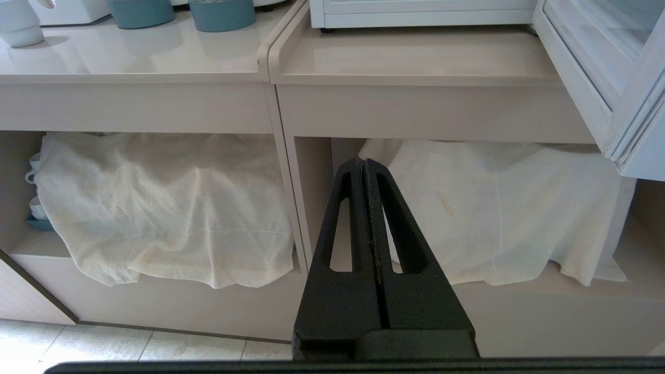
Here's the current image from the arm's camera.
Question: How far is the door near column 597, row 67 from me, looking through this camera in cm?
Answer: 29.1 cm

Question: How much extra depth does the spot at column 250, row 279 have over the spot at column 436, row 78 in cm?
Answer: 38.3 cm

Question: I'd like the distance from the camera to the spot at column 629, row 183. (Unit: cm)
Answer: 65.4 cm

Question: Depth reading at the spot at column 117, row 204 in cm?
Answer: 84.8 cm

Question: Estimate the distance from the camera to the spot at column 506, row 181. (Unit: cm)
Answer: 66.2 cm

